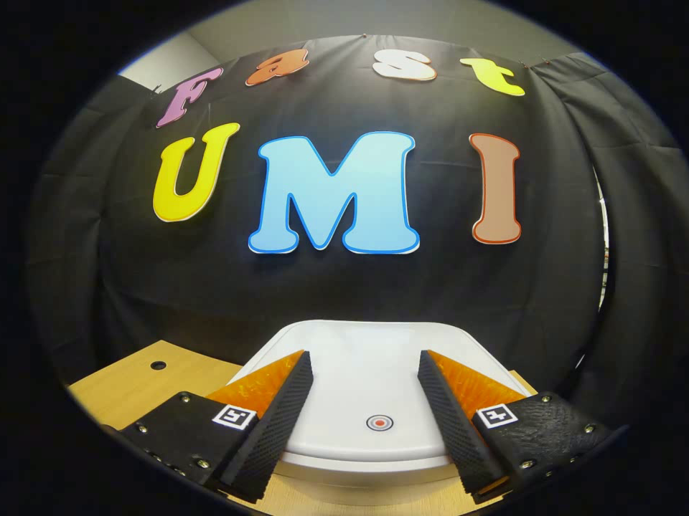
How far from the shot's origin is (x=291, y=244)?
1.428 feet

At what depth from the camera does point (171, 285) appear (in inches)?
19.37

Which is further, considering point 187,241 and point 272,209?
point 187,241

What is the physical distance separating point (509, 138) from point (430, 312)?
0.533 metres

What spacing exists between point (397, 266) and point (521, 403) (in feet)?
1.253

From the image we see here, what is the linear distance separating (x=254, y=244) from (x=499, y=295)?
56.9cm

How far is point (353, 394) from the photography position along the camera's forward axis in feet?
0.438

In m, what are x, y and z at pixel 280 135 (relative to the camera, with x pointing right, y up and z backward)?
(-0.153, 0.315, -0.435)

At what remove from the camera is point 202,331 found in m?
0.503

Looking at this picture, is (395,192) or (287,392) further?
(395,192)

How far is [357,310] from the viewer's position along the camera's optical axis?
451 millimetres

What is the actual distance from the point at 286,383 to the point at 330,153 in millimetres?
448

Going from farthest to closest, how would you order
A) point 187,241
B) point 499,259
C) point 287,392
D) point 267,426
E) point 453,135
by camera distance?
1. point 187,241
2. point 499,259
3. point 453,135
4. point 287,392
5. point 267,426

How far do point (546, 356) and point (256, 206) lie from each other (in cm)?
87.6

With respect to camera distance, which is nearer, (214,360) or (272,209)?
(272,209)

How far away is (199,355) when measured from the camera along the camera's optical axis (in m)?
0.530

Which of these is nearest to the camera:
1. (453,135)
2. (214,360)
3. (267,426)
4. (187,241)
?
(267,426)

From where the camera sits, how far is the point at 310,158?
1.383 feet

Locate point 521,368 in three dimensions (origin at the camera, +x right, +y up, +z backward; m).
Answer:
(0.504, -0.363, -0.433)

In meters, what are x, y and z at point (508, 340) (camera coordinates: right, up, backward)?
(0.432, -0.249, -0.452)

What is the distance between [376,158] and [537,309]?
1.911 ft

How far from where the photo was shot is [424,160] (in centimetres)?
40.2

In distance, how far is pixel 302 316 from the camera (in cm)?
46.3
